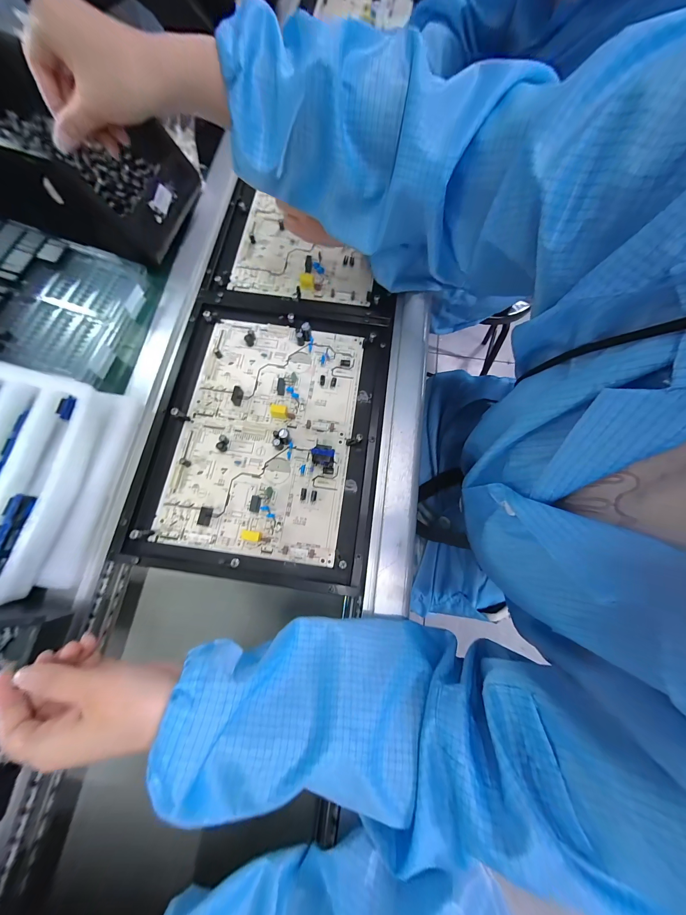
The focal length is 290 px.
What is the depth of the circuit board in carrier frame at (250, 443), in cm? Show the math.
Opposite edges: (269, 296), (235, 579)
Real size ≈ 33.9 cm
Size in pixels = √((269 − 235)² + (579 − 296)²) = 285 px
Depth = focal length × real size ÷ size in pixels = 290 × 33.9 ÷ 285 = 34.5 cm
